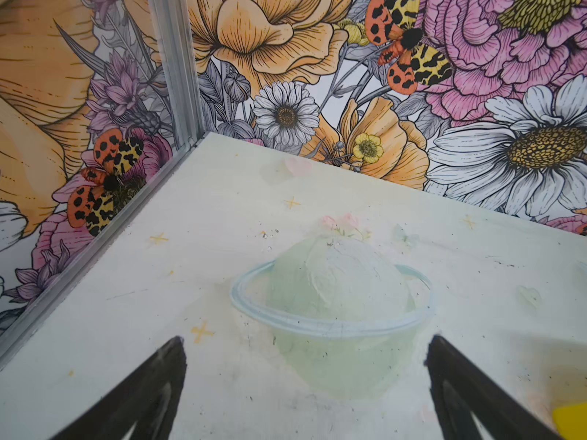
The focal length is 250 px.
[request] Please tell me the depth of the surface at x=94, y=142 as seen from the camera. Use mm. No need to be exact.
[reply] 345 mm
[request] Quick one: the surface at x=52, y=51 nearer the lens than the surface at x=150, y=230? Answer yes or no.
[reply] Yes
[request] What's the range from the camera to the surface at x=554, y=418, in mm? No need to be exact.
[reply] 255 mm
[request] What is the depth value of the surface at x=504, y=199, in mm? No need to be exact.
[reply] 459 mm
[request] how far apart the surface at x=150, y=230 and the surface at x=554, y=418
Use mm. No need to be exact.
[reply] 527 mm
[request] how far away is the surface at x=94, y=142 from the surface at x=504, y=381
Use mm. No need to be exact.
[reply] 582 mm
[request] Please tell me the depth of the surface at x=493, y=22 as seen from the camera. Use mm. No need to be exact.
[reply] 304 mm
